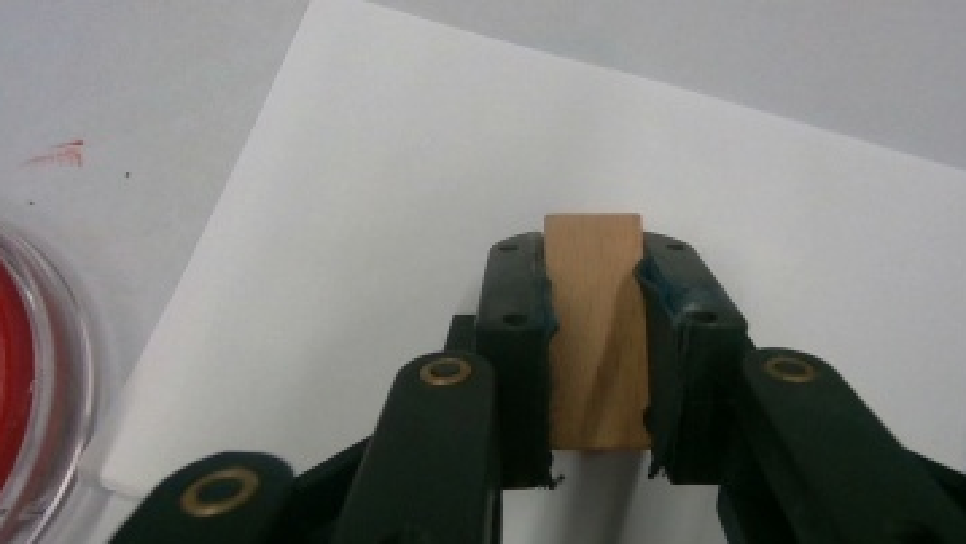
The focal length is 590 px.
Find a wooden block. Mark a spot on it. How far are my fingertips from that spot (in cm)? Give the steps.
Where the fingertips would meet: at (583, 298), depth ≈ 10.8 cm
Wooden block: at (596, 324), depth ≈ 9.5 cm
Forward = object depth - fingertip depth = 9.5 - 10.8 = -1.3 cm
Right of the fingertips ≈ 0.2 cm
Down from the fingertips ≈ 0.5 cm
Straight-line distance = sqrt(forward^2 + right^2 + down^2) = sqrt((-1.3)^2 + 0.2^2 + 0.5^2) = 1.4 cm
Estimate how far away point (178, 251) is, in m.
0.113
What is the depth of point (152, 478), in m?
0.103
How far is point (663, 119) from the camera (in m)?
0.117
